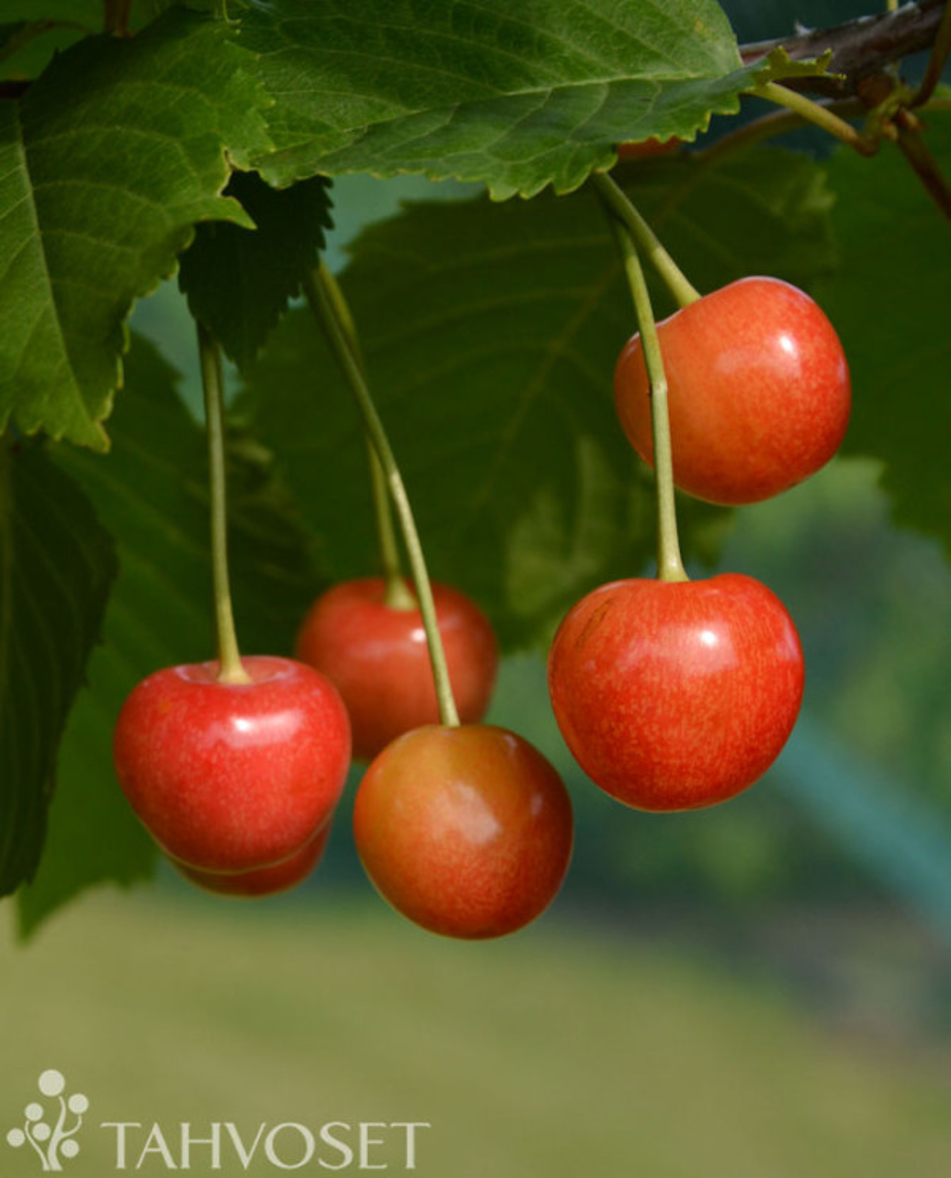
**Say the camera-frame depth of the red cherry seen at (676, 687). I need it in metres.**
0.185 metres

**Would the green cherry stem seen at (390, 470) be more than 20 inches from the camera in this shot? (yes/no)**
No

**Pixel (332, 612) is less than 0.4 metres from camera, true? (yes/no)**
Yes

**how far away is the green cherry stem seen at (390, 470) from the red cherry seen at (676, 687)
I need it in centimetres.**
3.9 centimetres

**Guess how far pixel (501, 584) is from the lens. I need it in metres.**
0.284 metres

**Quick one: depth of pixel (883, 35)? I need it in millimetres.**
214 millimetres

